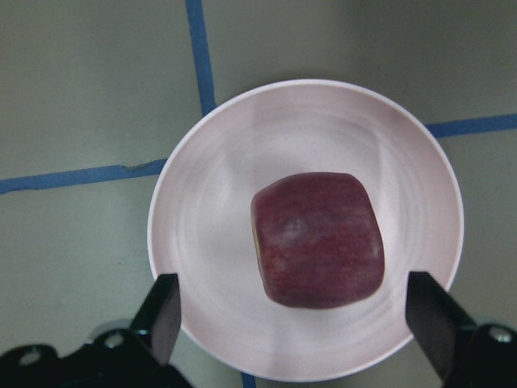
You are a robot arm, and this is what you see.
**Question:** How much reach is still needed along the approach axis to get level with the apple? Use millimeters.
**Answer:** approx. 17 mm

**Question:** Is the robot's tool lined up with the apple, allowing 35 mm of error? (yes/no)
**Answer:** yes

